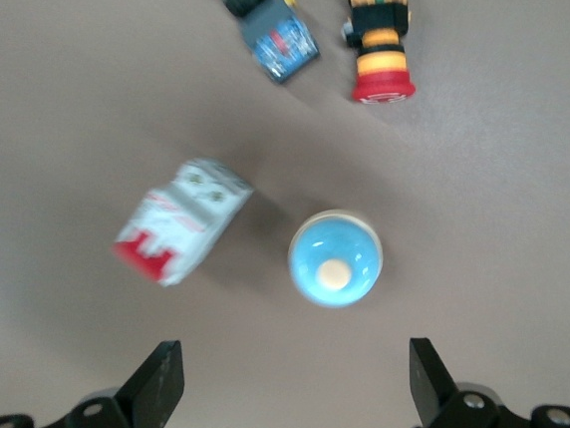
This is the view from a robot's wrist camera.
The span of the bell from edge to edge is 63 millimeters.
